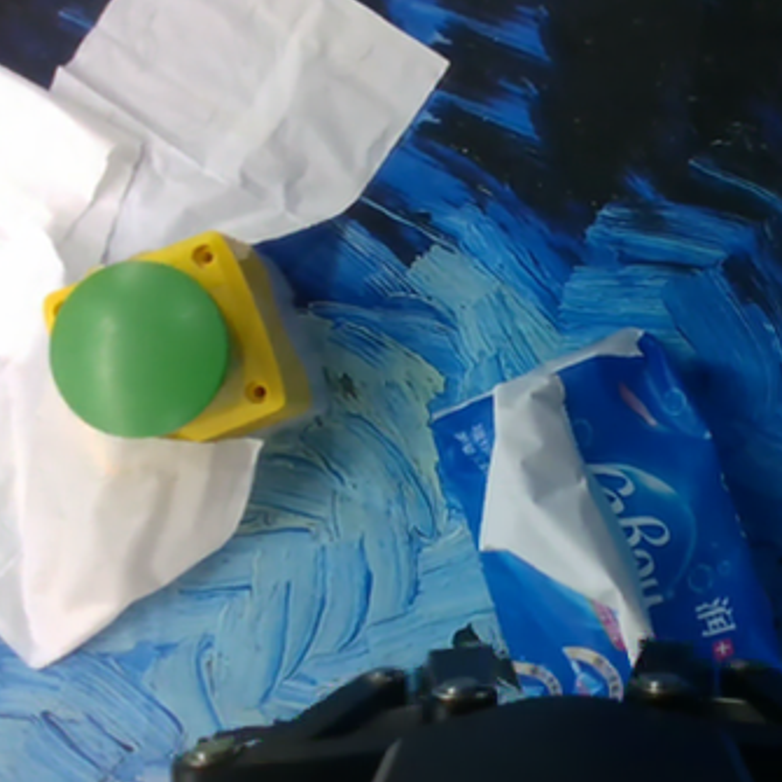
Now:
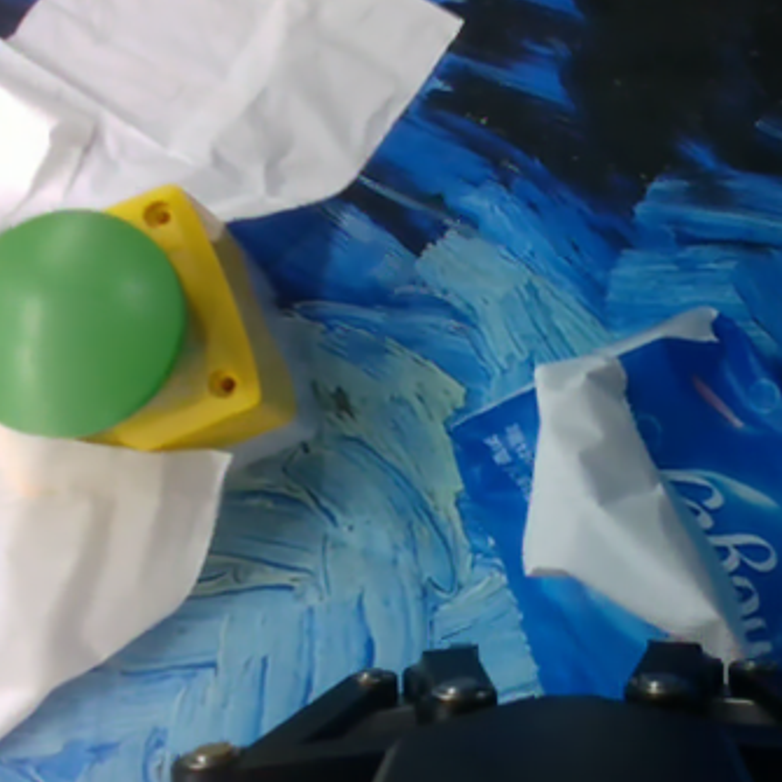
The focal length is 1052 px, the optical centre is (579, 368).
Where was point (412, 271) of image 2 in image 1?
[403, 279]
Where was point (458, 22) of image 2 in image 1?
[445, 62]
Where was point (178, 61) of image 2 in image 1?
[210, 91]
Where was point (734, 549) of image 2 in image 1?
[637, 529]
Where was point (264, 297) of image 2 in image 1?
[285, 302]
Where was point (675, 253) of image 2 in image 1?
[617, 270]
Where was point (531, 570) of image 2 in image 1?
[483, 546]
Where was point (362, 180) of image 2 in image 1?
[364, 200]
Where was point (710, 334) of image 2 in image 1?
[636, 350]
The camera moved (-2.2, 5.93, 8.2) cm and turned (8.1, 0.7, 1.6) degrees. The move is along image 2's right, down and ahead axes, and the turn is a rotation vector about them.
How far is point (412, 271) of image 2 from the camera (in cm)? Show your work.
In image 1: (403, 279)
Lens distortion: small
With the camera's turn undone = (403, 279) rotated by (-8.1, -0.7, -1.6) degrees = (390, 433)
Parallax in y = 433 - 271 = 162 px
Pixels from centre = 433 - 368 = 65 px
Depth = (focal length * move down - pixels from centre * move ahead) / parallax = (1052 * 5.93 - 65 * 8.2) / 162 = (6238.36 - 533) / 162 = 5705.36 / 162 = 35.2 cm
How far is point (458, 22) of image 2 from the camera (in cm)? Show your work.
In image 1: (445, 62)
Lens distortion: small
With the camera's turn undone = (445, 62) rotated by (-8.1, -0.7, -1.6) degrees = (430, 221)
Parallax in y = 221 - 22 = 199 px
Pixels from centre = 221 - 368 = -147 px
Depth = (focal length * move down - pixels from centre * move ahead) / parallax = (1052 * 5.93 - (-147) * 8.2) / 199 = (6238.36 - (-1205.4)) / 199 = 7443.76 / 199 = 37.4 cm
